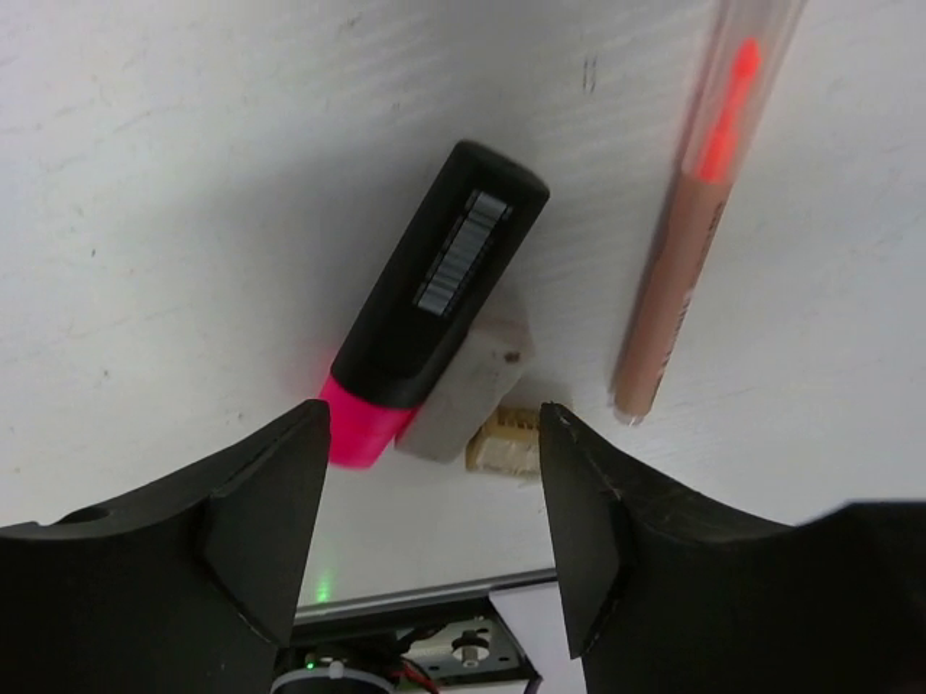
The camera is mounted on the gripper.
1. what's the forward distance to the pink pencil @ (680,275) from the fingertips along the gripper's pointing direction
about 2.2 centimeters
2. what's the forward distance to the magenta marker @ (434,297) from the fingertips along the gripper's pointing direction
about 1.7 centimeters
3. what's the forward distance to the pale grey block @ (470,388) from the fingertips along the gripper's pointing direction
about 1.3 centimeters
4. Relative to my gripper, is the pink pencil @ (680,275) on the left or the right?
right
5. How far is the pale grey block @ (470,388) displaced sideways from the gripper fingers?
1.1 centimeters right
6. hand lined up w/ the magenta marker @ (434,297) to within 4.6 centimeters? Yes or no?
yes
